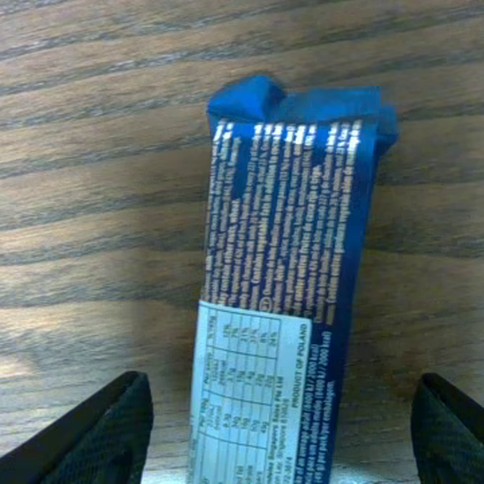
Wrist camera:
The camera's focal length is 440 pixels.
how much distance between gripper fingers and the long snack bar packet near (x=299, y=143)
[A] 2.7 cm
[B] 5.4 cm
B
